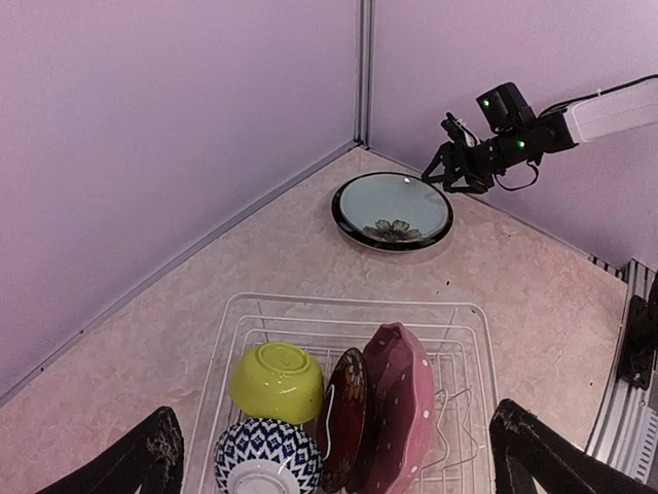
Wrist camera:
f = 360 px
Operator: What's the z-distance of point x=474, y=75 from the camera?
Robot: 64.6 cm
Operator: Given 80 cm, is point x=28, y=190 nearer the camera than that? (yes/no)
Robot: yes
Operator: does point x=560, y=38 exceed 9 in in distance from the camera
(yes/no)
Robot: yes
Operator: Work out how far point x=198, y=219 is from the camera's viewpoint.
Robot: 65.1 cm
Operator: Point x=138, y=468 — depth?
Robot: 6.9 cm
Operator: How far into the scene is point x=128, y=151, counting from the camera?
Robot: 47.1 cm
